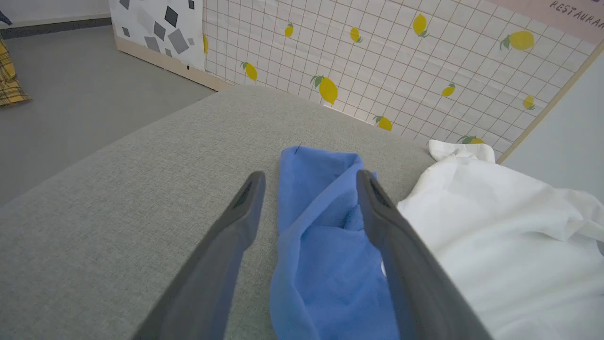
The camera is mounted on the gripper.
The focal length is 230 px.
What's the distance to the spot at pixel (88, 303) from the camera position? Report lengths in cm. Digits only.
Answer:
12.6
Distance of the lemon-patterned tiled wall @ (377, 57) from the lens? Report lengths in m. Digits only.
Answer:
0.766
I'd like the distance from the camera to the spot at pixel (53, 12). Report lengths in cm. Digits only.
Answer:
111.6
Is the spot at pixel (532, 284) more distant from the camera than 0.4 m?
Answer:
No
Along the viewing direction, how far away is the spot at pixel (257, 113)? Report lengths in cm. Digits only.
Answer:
32.8
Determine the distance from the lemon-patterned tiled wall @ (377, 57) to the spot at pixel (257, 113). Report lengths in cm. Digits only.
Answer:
60.5
